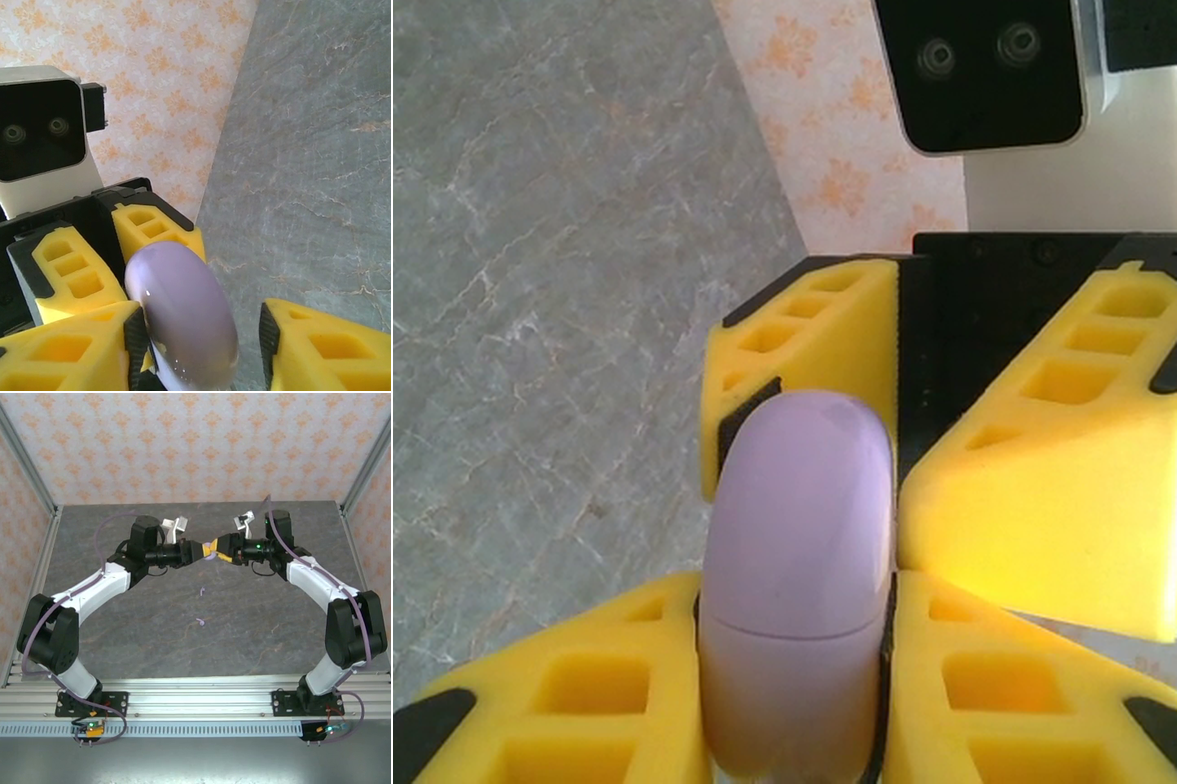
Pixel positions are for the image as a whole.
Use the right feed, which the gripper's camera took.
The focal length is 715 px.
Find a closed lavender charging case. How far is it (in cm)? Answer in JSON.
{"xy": [795, 586], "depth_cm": 6.9}
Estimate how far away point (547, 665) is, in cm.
6.7
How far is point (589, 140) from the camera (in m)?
0.438
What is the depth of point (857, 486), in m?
0.072
